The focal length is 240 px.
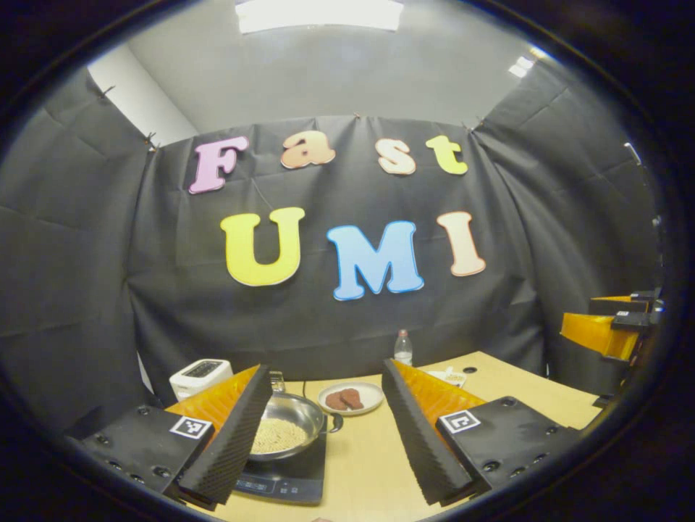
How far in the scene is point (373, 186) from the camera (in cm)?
100.8

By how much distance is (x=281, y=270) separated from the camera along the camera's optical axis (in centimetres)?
86.7

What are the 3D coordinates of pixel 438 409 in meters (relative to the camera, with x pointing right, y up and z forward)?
(0.044, -0.075, 0.078)

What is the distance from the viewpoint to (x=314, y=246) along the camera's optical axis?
2.987 ft

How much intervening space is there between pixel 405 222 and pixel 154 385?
1.51 m

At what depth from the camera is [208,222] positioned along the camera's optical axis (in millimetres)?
858

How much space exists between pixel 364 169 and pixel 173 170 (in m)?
1.02

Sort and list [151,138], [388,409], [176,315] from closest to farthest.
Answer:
[388,409]
[176,315]
[151,138]

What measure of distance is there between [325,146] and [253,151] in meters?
0.36

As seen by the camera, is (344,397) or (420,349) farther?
(420,349)

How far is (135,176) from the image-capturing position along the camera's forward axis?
78.2cm

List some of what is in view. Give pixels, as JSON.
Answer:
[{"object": "induction cooktop", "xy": [289, 475]}]

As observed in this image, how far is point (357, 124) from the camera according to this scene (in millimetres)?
1104

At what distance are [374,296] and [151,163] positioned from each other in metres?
1.50

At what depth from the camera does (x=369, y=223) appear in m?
0.97

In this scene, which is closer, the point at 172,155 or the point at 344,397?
the point at 344,397

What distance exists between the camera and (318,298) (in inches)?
34.71

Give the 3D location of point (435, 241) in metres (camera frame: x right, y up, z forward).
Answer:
(0.398, 0.101, 0.987)
